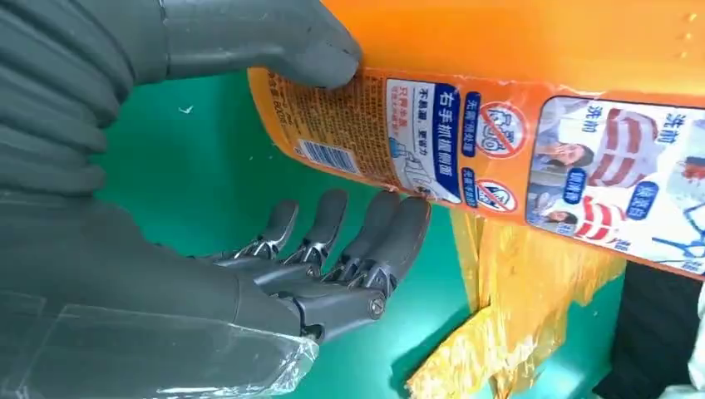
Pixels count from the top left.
Q: Is the surface at (547, 321) less than 90 centimeters from the camera? Write 1 for yes and 0 for no.
A: 1
Q: How far away from the viewer does the surface at (465, 247) sit? Reply in plain English.
A: 31.6 centimeters or so.
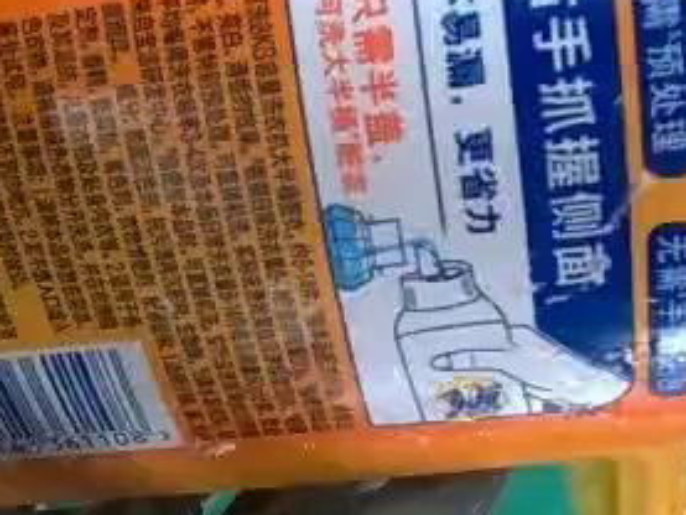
Q: Is the surface at (382, 45) less than 6 centimeters from the camera? Write 1 for yes and 0 for no.
A: 0
Q: How far away from the viewer does the surface at (382, 85) sit? Reply in plain English.
A: 9.0 centimeters or so.
